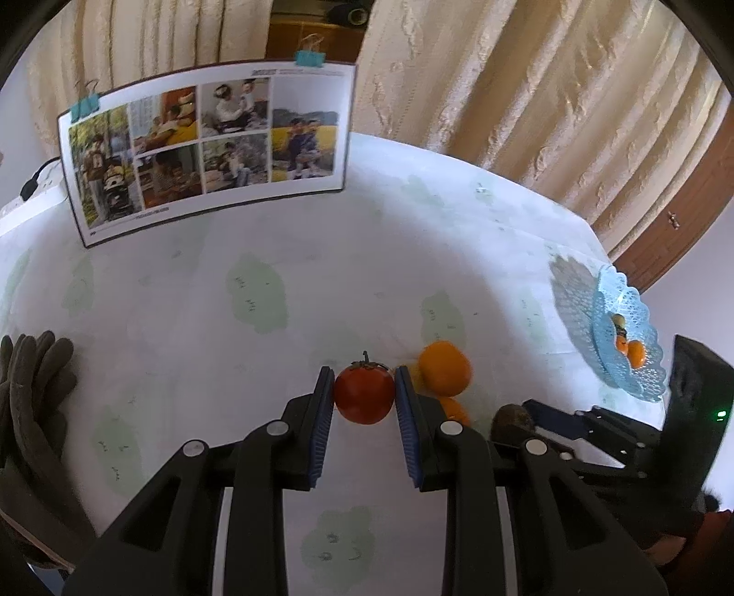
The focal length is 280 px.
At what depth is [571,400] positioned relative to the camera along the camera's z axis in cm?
22.5

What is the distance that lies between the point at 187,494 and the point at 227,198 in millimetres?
256

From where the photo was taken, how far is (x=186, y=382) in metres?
0.156

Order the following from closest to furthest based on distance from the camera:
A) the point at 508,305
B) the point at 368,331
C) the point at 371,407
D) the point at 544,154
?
the point at 371,407, the point at 368,331, the point at 508,305, the point at 544,154

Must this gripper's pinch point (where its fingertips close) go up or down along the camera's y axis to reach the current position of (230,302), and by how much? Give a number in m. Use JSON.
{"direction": "up", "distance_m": 0.035}

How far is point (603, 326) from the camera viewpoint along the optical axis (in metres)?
0.239

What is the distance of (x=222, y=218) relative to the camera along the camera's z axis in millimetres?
234

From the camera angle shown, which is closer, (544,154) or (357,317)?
(357,317)

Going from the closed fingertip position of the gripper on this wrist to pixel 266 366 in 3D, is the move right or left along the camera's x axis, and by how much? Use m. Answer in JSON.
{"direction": "left", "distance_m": 0.065}

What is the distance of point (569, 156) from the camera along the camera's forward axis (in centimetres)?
58.9

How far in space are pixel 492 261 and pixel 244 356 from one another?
0.271m

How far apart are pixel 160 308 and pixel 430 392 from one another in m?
0.209

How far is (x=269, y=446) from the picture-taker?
0.218 feet

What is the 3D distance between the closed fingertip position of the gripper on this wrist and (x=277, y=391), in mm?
73

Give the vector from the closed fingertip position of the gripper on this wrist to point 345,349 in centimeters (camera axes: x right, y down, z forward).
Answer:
(-1.3, -0.2, 6.9)

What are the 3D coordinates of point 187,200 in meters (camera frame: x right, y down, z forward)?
(-0.165, -0.096, 0.215)

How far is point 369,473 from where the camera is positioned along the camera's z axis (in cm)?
15.7

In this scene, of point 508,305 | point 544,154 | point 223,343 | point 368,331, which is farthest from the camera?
point 544,154

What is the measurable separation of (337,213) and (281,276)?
96mm

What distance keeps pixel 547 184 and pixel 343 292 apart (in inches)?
33.42

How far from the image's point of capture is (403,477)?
15.9cm

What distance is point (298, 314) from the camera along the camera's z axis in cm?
20.5

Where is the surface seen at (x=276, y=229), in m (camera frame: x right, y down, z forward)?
(-0.079, -0.066, 0.242)

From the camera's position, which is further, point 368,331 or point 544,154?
point 544,154

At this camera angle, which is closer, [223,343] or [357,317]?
[223,343]

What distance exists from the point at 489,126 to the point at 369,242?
481 mm

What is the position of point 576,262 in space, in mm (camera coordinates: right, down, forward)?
(359, -68, 372)
